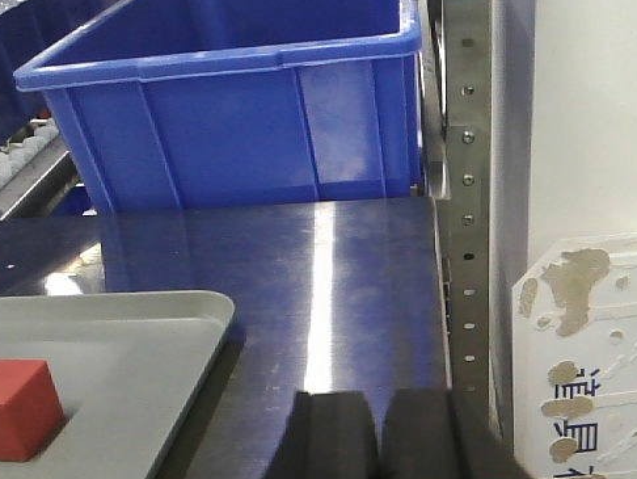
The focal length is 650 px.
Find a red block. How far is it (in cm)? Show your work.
Position in the image: (4, 408)
Opposite edges: (12, 358), (12, 461)
Apparent size = 461 − 358 = 103 px
Real size ≈ 4.9 cm
Depth = focal length × real size ÷ apparent size = 650 × 4.9 ÷ 103 = 30.9 cm
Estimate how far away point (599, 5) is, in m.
0.690
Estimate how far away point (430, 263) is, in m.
0.473
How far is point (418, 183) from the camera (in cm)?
61.4
